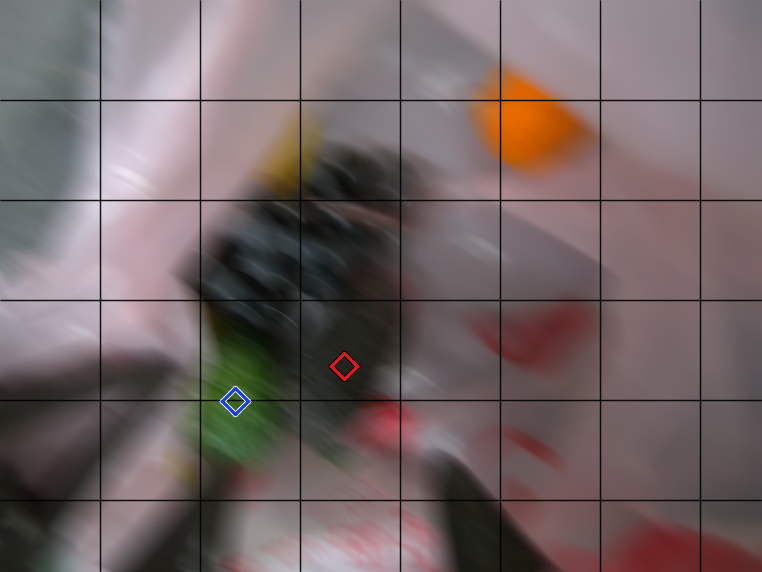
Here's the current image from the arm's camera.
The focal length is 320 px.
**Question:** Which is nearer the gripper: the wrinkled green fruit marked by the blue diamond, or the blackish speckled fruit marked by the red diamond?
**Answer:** The blackish speckled fruit is nearer.

